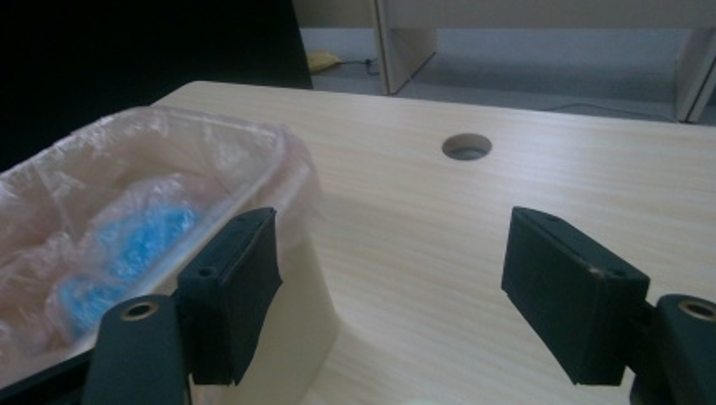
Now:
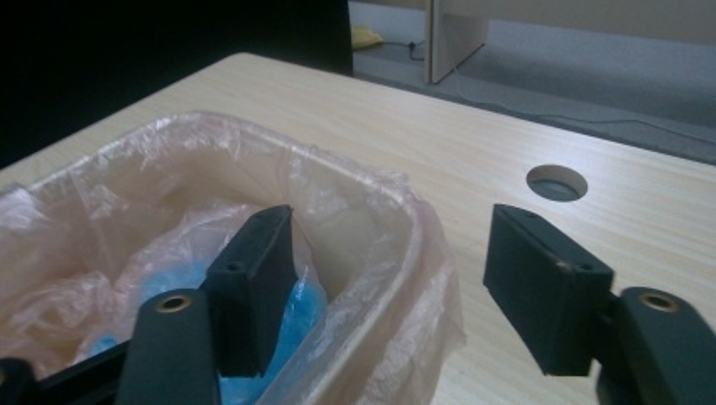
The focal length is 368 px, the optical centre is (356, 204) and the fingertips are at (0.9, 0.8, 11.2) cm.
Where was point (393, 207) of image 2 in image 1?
[270, 141]
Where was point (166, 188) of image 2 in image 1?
[116, 172]
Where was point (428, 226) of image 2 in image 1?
[293, 148]
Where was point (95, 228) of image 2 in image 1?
[57, 203]
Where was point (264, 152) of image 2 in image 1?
[185, 127]
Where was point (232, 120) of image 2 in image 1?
[160, 109]
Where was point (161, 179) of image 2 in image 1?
[111, 165]
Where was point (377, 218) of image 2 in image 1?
[260, 152]
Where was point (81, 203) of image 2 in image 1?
[44, 185]
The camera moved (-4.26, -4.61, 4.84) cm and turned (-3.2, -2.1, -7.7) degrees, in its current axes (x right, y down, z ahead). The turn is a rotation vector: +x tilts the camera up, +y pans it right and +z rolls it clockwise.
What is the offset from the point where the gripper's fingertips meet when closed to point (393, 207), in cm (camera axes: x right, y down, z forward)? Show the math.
Match in image 1: (270, 141)
Lens distortion: small
Without the rotation = (270, 141) rotated by (3.2, 2.1, 7.7) degrees = (294, 110)
Disparity in x = 294 − 393 = -99 px
Pixels from centre = 294 − 356 = -62 px
Depth = (focal length × move right − pixels from centre × move ahead) / disparity = (368 × (-4.26) − (-62) × 4.84) / (-99) = (-1567.68 − (-300.08)) / (-99) = -1267.6 / (-99) = 12.8 cm
Right of the camera = (x − centre x) × depth / focal length = (393 − 356) × 12.8 / 368 = 1.3 cm
Down from the camera = (y − centre y) × depth / focal length = (207 − 204) × 12.8 / 368 = 0.1 cm
From the fingertips = (right, down, depth) − fingertips = (1.3, 0.1, 12.8) − (0.9, 0.8, 11.2) = (0.4, -0.7, 1.6) cm
Between the fingers? no
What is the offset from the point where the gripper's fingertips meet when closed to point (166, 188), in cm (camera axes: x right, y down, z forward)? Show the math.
Match in image 1: (116, 172)
Lens distortion: small
Without the rotation = (116, 172) rotated by (3.2, 2.1, 7.7) degrees = (140, 122)
Disparity in y = 122 − 188 = -66 px
Pixels from centre = 122 − 204 = -82 px
Depth = (focal length × move down − pixels from centre × move ahead) / disparity = (368 × (-4.61) − (-82) × 4.84) / (-66) = (-1696.48 − (-396.88)) / (-66) = -1299.6 / (-66) = 19.7 cm
Right of the camera = (x − centre x) × depth / focal length = (166 − 356) × 19.7 / 368 = -10.2 cm
Down from the camera = (y − centre y) × depth / focal length = (188 − 204) × 19.7 / 368 = -0.9 cm
From the fingertips = (right, down, depth) − fingertips = (-10.2, -0.9, 19.7) − (0.9, 0.8, 11.2) = (-11.1, -1.7, 8.5) cm
Between the fingers? no
